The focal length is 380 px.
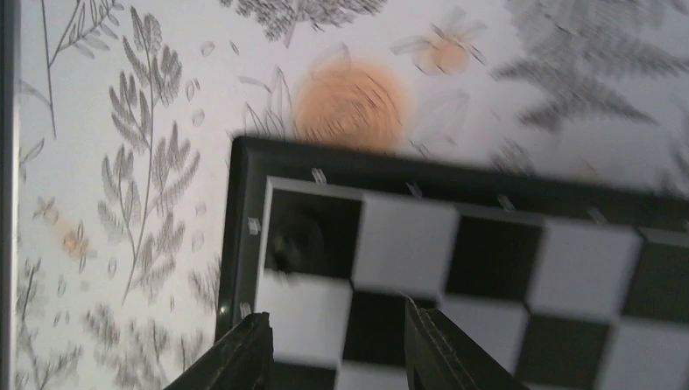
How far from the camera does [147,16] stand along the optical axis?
0.131 metres

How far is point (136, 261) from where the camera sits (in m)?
0.147

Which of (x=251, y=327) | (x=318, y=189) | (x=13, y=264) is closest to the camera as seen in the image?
(x=251, y=327)

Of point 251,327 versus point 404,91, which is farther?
point 404,91

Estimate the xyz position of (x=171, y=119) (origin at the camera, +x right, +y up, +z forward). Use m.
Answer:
(-0.064, 0.028, 0.137)

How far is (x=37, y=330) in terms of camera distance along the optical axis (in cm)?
15.3

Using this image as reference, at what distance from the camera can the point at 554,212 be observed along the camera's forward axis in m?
0.127

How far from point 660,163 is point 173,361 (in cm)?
20.7

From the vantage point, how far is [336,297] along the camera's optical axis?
133 millimetres

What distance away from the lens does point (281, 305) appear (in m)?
0.133

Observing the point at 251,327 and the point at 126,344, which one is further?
the point at 126,344

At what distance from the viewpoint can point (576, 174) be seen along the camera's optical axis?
141mm

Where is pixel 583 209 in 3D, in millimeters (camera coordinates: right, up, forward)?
(81, -5, 127)

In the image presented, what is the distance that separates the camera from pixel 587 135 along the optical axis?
13.9cm

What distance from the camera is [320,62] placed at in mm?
134

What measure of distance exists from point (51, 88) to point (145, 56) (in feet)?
0.124

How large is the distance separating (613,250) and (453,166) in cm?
6.4

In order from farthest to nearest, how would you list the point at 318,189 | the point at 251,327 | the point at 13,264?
the point at 13,264 > the point at 318,189 > the point at 251,327

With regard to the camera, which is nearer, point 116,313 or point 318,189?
point 318,189

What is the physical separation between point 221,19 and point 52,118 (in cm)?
7.3

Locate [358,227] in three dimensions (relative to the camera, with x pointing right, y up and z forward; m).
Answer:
(0.005, -0.011, 0.128)

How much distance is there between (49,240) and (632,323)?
0.223 m

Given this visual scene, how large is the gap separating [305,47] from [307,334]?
0.103 metres
